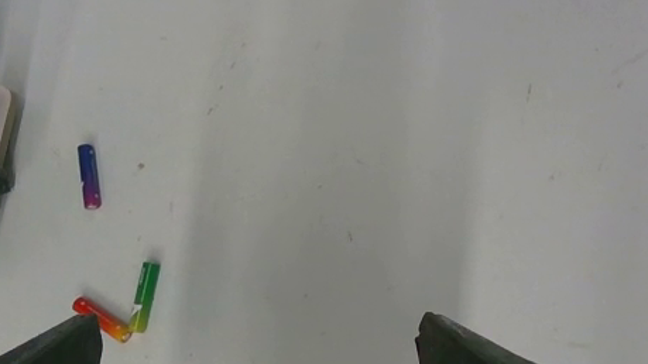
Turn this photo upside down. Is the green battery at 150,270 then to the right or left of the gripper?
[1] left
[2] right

2

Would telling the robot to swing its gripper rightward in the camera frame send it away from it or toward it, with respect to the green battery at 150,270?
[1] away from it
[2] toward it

1

